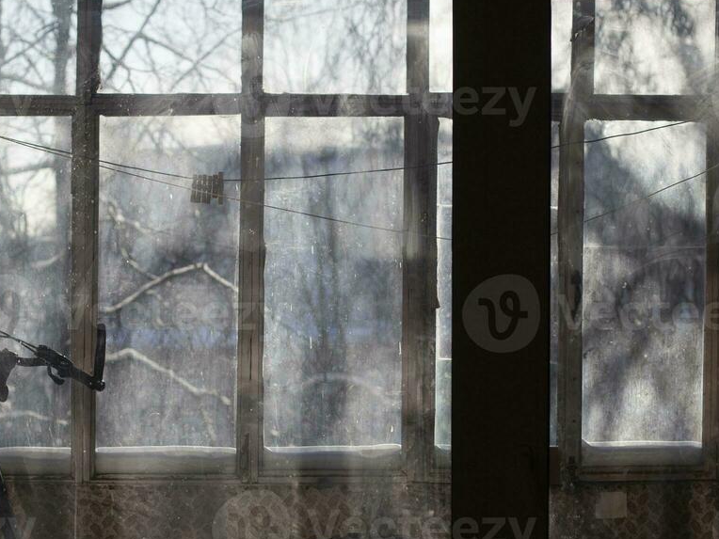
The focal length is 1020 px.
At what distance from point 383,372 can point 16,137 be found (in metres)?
0.98

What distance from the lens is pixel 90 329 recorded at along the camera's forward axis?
89.1 inches

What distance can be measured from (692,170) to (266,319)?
971 millimetres

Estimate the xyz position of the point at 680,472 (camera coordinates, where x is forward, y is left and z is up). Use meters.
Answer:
(2.20, -0.69, -0.44)

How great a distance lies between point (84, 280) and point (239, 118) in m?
0.50

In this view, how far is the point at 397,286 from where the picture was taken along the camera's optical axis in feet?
7.38

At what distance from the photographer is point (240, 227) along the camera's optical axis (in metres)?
2.26

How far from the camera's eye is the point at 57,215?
2.28 meters

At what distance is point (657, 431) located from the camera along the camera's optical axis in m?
2.20

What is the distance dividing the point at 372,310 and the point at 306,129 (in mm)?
425

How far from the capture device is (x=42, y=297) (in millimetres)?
2272

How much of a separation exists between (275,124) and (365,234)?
0.31 meters

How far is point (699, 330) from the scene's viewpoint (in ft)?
7.25

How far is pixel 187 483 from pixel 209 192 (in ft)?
2.14

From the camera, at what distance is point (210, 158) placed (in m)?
2.27

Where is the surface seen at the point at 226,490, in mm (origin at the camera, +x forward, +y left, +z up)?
(2229, 296, -492)

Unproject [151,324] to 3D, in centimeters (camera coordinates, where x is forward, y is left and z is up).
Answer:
(226, 47, -12)

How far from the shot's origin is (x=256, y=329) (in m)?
2.25
